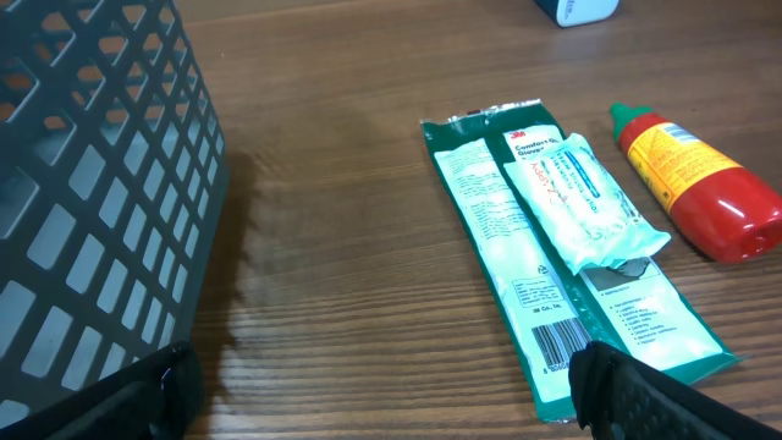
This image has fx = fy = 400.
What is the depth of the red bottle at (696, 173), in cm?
30.3
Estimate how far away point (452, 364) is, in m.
0.283
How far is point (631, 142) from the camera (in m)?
0.363
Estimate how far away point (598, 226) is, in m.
0.297
